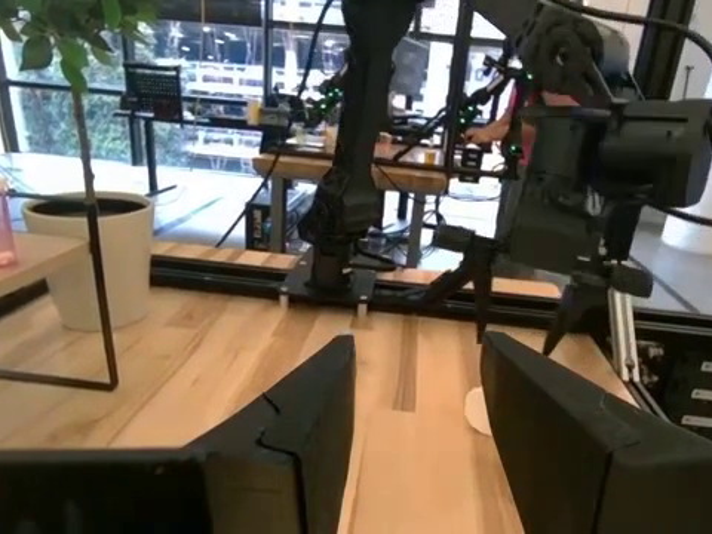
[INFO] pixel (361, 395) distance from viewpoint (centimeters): 47.8
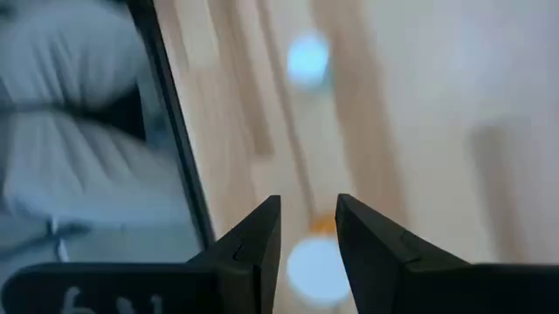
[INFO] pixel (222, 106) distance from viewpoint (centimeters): 25.9
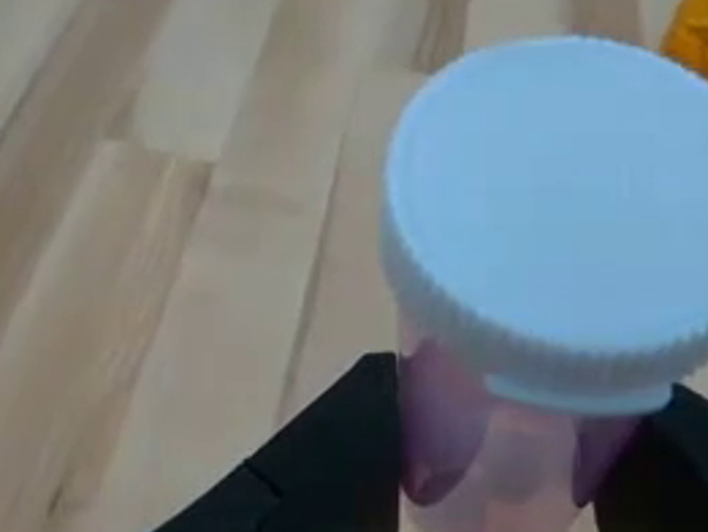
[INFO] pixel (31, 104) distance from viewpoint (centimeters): 34.1
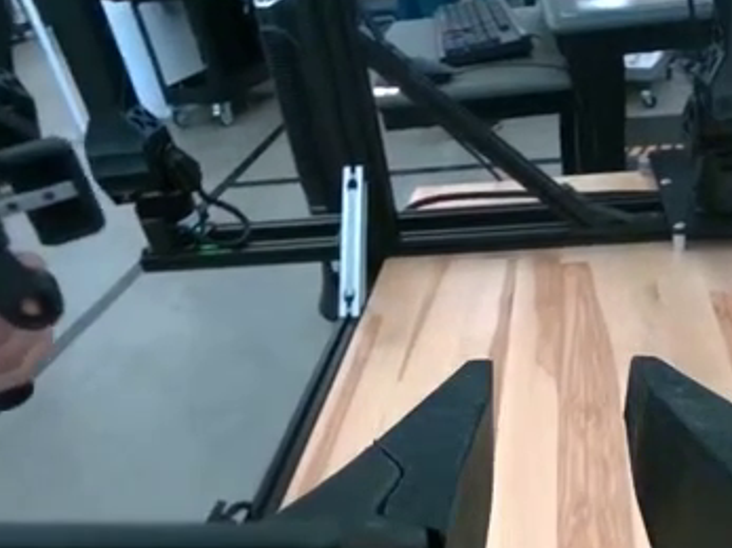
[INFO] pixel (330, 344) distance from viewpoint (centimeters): 63.3
